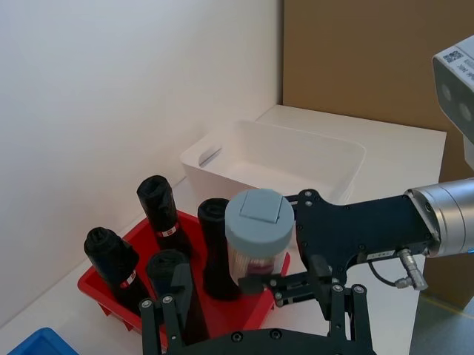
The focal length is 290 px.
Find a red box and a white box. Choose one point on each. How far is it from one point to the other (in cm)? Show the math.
Red box: pixel (241, 308), depth ≈ 41.4 cm
White box: pixel (242, 155), depth ≈ 68.6 cm
Gap in the image plane ≈ 23.5 cm
Depth gap = 68.6 - 41.4 = 27.2 cm
Distance = √(gap in the image plane² + depth gap²) = √(23.5² + 27.2²) = 35.9 cm
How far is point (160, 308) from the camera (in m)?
0.15
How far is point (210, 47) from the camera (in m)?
0.65
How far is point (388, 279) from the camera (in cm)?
44.1
